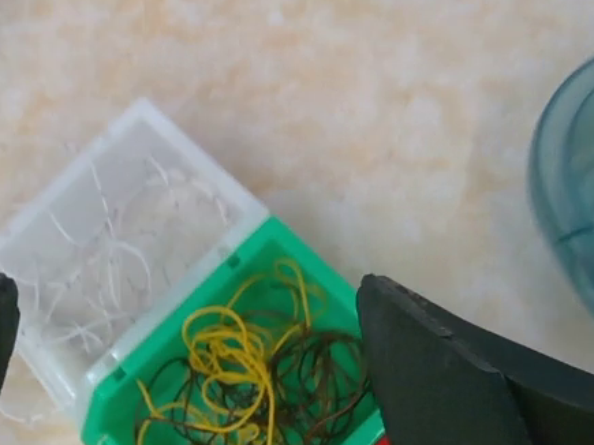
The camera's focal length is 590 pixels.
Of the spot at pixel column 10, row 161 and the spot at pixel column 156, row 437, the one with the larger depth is the spot at pixel column 10, row 161.
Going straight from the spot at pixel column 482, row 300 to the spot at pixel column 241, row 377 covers 15.8 centimetres.
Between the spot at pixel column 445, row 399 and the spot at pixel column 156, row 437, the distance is 29.5 centimetres.
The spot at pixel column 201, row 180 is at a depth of 36.8 centimetres.
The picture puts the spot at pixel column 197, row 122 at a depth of 44.9 centimetres.
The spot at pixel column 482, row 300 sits 39.0 centimetres from the camera.
